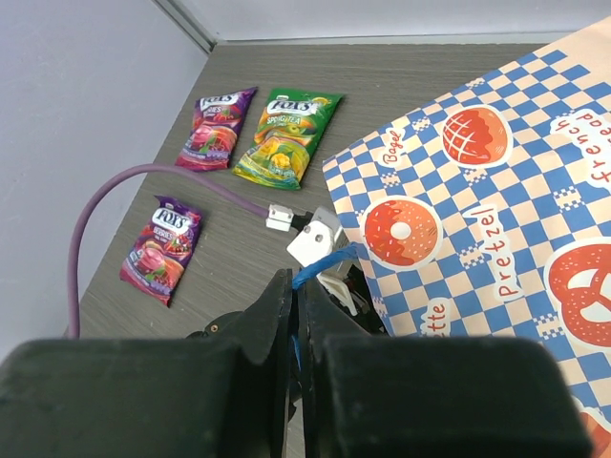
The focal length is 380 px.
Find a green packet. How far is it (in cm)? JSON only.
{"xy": [296, 116], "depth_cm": 54.1}
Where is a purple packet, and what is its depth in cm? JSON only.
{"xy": [156, 262], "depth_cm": 61.1}
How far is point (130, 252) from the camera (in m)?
0.644
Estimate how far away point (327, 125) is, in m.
0.547
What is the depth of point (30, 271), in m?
0.682
